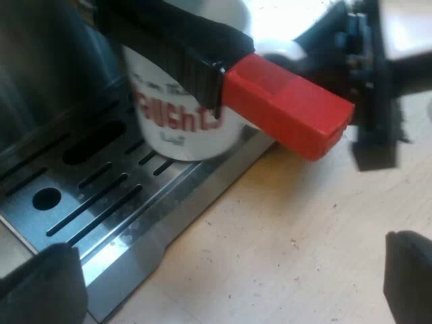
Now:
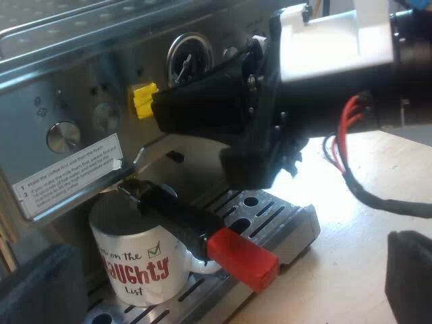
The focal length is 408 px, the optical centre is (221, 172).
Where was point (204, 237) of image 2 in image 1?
[220, 67]
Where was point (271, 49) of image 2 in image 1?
out of view
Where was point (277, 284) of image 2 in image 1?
[275, 158]
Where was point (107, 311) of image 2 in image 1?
[54, 185]
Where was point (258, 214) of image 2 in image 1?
hidden
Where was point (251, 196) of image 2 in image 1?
hidden
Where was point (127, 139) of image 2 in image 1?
out of view
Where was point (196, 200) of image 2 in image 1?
hidden
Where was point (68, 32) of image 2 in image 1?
out of view
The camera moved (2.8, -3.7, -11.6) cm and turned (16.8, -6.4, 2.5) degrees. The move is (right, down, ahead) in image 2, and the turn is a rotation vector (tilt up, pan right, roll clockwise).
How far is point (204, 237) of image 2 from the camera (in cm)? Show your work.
Match in image 1: (220, 67)
Lens distortion: small
With the camera's turn undone = (220, 67) rotated by (-16.8, 6.4, -2.5) degrees = (263, 188)
Shift in x = 263 - 204 = 59 px
Pixels from centre = 263 - 221 = 42 px
Depth = (focal length * move right - pixels from centre * move ahead) / shift = (408 * 2.8 - 42 * (-11.6)) / 59 = (1142.4 - (-487.2)) / 59 = 1629.6 / 59 = 27.6 cm
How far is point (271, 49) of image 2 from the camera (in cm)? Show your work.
Match in image 1: out of view, so can't triangulate
Depth ~ 19.9 cm
